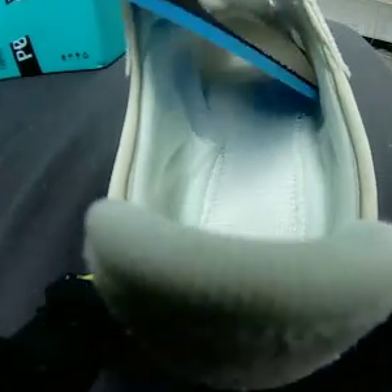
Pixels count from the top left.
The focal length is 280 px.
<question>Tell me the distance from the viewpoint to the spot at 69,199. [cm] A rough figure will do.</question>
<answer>18 cm</answer>
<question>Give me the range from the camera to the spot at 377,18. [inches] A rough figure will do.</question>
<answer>83 in</answer>
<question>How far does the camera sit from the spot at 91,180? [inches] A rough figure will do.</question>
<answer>8 in</answer>
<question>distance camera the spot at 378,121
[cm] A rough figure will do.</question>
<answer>21 cm</answer>
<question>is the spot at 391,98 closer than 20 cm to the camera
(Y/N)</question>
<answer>N</answer>
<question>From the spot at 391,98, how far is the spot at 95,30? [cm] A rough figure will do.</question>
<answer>38 cm</answer>
